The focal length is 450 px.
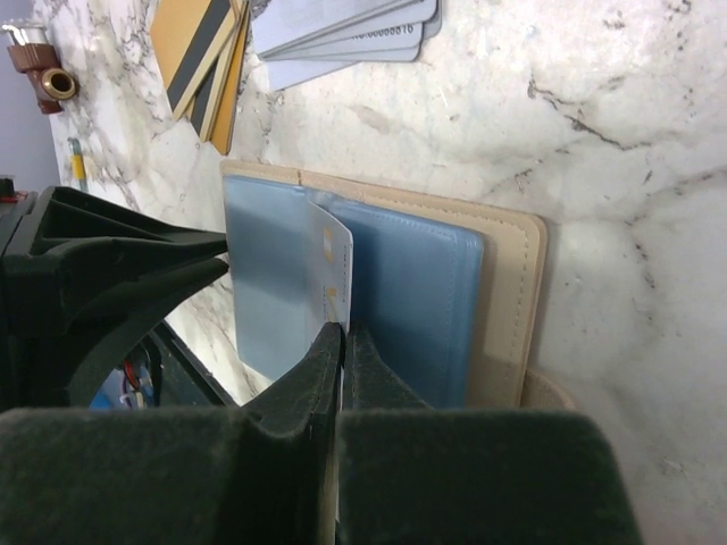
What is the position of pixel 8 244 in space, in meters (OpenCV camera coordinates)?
(-0.098, -0.008, 0.120)

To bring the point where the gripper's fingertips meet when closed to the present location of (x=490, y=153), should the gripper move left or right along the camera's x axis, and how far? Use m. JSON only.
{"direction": "right", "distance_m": 0.037}

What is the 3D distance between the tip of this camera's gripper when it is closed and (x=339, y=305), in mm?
11

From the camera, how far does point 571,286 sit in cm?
10.4

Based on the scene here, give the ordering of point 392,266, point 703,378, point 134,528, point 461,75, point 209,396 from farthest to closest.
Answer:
point 209,396 > point 392,266 > point 461,75 > point 703,378 > point 134,528

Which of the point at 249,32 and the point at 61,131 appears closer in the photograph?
the point at 249,32

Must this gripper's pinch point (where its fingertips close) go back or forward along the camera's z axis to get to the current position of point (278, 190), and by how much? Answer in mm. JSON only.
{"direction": "forward", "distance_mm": 28}

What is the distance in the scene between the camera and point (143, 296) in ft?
0.594

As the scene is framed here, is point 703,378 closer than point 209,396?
Yes

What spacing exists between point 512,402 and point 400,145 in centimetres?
8.0

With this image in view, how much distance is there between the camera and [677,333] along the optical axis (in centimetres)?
9.0

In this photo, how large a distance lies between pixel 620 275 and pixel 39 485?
102mm

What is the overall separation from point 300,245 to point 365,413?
14.4cm

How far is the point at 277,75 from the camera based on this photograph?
0.171 m

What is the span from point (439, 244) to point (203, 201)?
173mm

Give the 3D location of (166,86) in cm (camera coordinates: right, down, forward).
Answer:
(-10.8, -10.2, 23.9)

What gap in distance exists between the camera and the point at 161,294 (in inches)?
7.38

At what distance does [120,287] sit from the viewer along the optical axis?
18.0cm

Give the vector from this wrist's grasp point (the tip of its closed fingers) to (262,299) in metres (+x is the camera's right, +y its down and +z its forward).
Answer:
(-0.042, -0.008, 0.056)

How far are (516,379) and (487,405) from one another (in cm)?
1.3

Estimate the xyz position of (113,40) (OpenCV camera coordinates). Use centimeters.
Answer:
(-17.6, -16.3, 30.6)

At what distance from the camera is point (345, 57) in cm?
14.1

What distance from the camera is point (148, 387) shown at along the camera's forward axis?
15.87 inches

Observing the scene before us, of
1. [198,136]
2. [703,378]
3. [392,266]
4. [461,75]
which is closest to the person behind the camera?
[703,378]

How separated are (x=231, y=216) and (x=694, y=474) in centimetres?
19.0

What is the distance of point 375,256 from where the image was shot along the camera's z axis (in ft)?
0.457

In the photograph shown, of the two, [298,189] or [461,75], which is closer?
[461,75]
